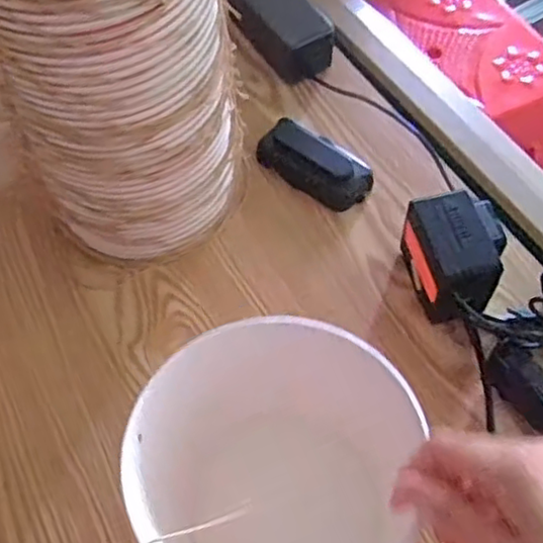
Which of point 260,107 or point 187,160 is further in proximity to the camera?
point 260,107

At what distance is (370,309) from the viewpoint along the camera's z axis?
0.55 meters

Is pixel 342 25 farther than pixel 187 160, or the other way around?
pixel 342 25

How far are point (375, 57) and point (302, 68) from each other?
0.08 m

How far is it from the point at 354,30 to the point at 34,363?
474 mm

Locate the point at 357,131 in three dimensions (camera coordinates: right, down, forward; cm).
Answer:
(7.9, -13.0, 64.5)

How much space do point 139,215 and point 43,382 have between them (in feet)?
0.50

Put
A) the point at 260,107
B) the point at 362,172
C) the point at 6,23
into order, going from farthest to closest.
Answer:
the point at 260,107
the point at 362,172
the point at 6,23

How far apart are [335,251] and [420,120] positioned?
170 millimetres

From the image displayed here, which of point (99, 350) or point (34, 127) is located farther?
point (99, 350)

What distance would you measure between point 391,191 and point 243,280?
0.16 metres

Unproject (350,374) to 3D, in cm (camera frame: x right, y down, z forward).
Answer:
(5.6, 7.4, 48.4)

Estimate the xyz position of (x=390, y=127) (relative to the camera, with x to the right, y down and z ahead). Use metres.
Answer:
(0.108, -0.131, 0.636)

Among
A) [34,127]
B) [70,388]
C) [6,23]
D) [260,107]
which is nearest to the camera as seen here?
[6,23]

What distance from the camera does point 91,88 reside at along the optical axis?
1.346ft

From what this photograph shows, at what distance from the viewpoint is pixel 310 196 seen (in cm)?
61.1

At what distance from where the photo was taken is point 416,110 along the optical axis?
663 millimetres

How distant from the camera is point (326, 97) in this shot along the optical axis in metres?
0.67

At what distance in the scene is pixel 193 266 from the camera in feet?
1.88

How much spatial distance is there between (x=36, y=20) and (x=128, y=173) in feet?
0.43

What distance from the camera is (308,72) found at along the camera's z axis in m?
0.68

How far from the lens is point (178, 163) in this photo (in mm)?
493

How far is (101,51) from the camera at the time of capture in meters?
0.39
